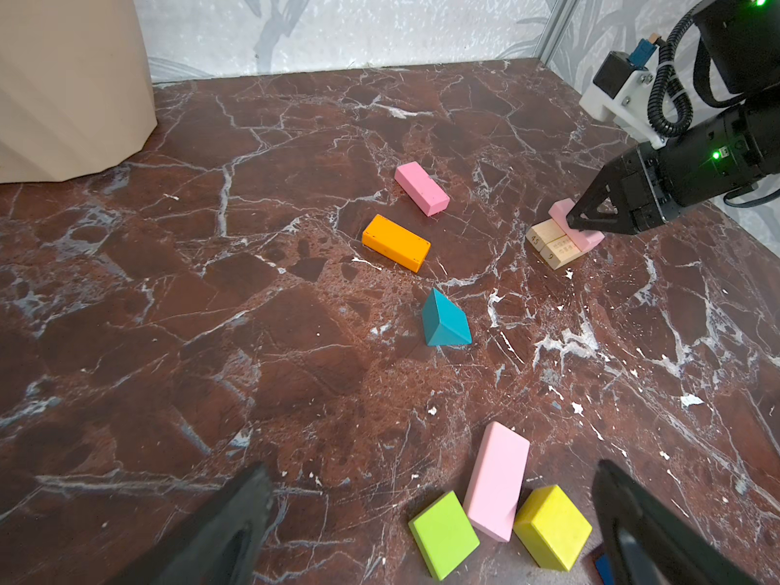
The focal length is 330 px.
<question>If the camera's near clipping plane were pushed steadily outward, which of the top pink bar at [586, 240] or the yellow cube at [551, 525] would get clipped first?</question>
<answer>The yellow cube.</answer>
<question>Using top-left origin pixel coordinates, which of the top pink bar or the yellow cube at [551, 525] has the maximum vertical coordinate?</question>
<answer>The yellow cube.</answer>
